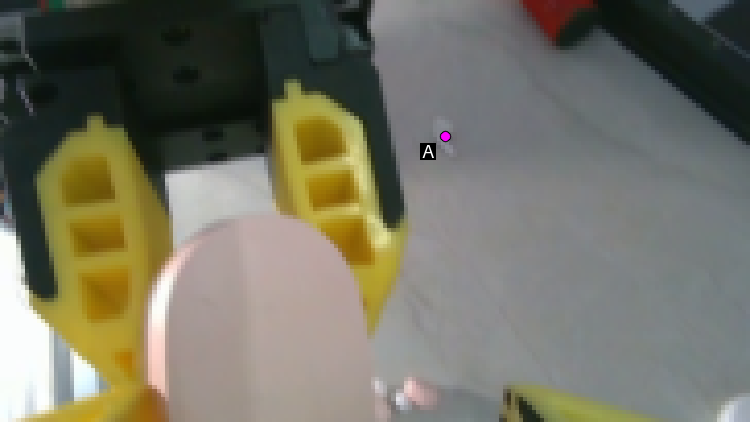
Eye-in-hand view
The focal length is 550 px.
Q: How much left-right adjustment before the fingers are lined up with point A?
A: 9.1 centimeters to the right.
